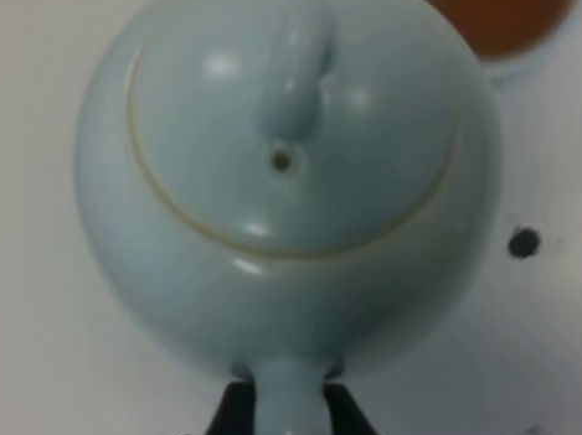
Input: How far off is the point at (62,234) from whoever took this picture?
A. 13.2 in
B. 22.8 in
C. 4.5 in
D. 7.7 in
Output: A
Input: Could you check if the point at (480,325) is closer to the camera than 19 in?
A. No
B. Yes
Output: B
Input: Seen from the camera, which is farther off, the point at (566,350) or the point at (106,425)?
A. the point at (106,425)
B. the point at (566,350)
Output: A
